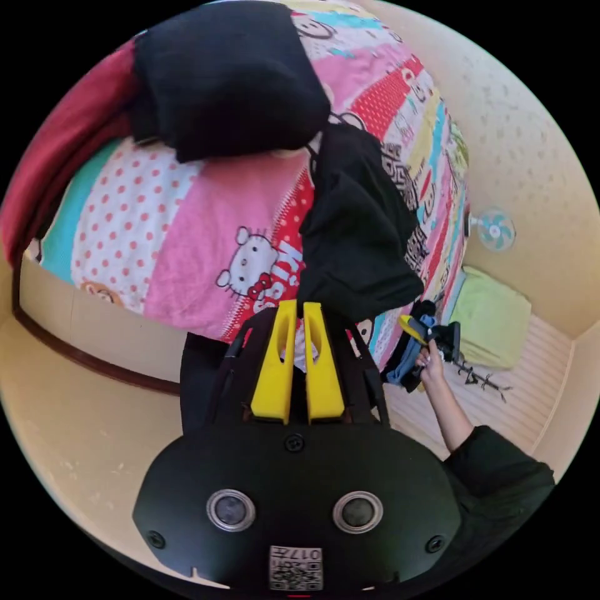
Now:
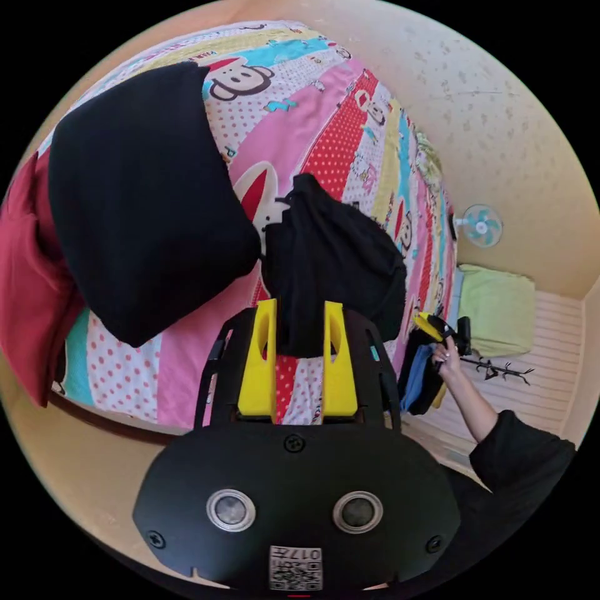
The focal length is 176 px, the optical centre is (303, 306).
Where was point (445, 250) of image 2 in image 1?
[457, 241]
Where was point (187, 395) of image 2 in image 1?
[196, 265]
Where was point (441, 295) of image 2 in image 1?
[445, 282]
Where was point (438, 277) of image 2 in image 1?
[446, 262]
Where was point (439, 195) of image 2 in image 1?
[461, 187]
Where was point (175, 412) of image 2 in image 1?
[173, 288]
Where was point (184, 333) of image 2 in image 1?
[219, 185]
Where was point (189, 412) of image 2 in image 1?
[193, 292]
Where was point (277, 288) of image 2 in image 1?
[324, 177]
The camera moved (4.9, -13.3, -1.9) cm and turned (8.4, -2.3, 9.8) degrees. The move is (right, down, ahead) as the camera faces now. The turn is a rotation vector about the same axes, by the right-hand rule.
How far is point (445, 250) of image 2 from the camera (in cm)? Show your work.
In image 1: (457, 241)
Lens distortion: too large to triangulate
Depth ≈ 95.3 cm
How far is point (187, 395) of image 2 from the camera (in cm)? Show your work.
In image 1: (196, 265)
Lens distortion: too large to triangulate
Depth ≈ 20.7 cm
